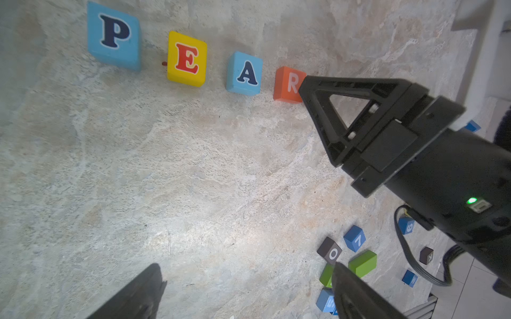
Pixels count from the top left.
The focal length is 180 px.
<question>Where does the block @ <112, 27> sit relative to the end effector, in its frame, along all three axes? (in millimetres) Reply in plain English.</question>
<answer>The TCP reaches the block @ <112, 27> after a tool-frame translation of 89 mm left, 112 mm up and 82 mm forward.</answer>
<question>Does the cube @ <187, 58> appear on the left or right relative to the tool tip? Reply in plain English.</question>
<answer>The side of the gripper that the cube @ <187, 58> is on is the left.</answer>
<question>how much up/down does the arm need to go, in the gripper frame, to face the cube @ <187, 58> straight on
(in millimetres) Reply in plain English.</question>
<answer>In the wrist view, the vertical jog that puts the tool tip in line with the cube @ <187, 58> is 96 mm up.</answer>
